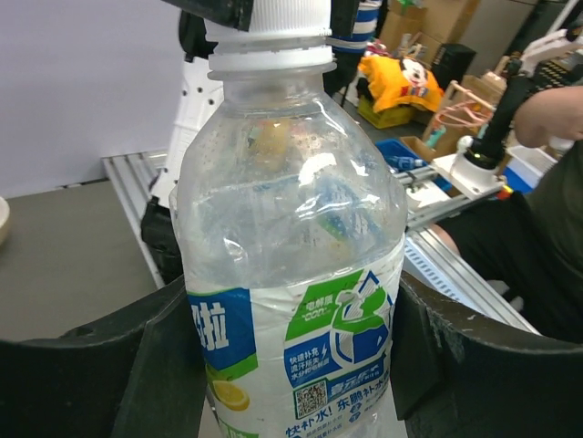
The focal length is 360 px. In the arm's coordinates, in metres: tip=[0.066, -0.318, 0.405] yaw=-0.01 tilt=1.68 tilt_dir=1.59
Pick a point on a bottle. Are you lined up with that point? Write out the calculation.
Bottle: at (290, 214)
Where the gripper would land if lowered vertically: (298, 265)
Offset right in the image ≈ -0.013 m
Offset up in the image ≈ -0.034 m (as if seen from straight overhead; perspective puts the point's pixel above the landing spot)
Image right, in the arm's axes = (cos(yaw), sin(yaw)) = (cos(-0.01), sin(-0.01)) = (1.000, -0.010)
Image up, in the arm's axes = (-sin(yaw), cos(yaw)) = (0.010, 1.000)
Move = offset right × image right + offset up × image up = -0.013 × (1.000, -0.010) + (-0.034) × (0.010, 1.000) = (-0.013, -0.034) m
New position = tip + move = (0.066, -0.318) + (-0.013, -0.034) = (0.053, -0.352) m
Length of the move = √((-0.013)² + (-0.034)²) = 0.036 m
Lined up (within 0.02 m)? 0.036 ≥ 0.02, so no
